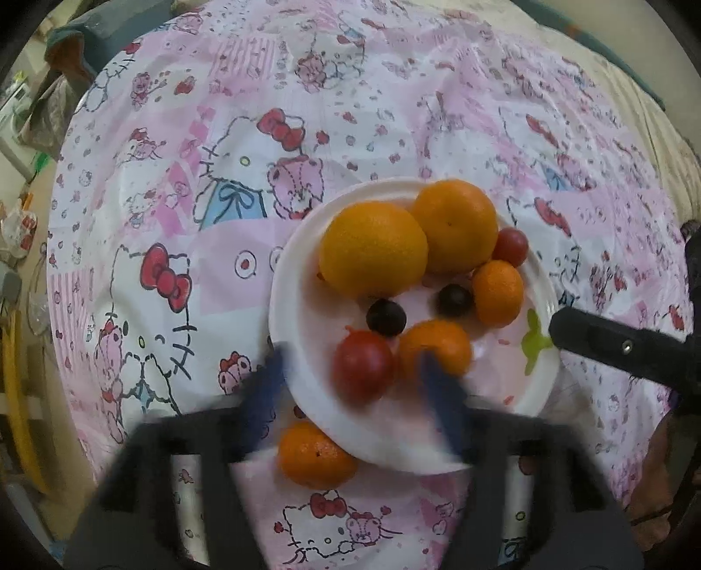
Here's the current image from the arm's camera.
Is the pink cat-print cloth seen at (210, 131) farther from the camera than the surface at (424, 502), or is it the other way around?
pink cat-print cloth seen at (210, 131)
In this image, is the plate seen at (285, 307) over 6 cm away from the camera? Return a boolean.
true
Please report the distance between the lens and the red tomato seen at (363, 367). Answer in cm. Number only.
12.8
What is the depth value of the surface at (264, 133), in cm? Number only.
20.0
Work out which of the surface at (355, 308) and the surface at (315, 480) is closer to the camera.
surface at (315, 480)
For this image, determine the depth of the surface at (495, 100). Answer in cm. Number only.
26.4
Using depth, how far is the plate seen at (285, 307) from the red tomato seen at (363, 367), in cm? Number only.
5.4
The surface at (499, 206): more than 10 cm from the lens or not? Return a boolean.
true
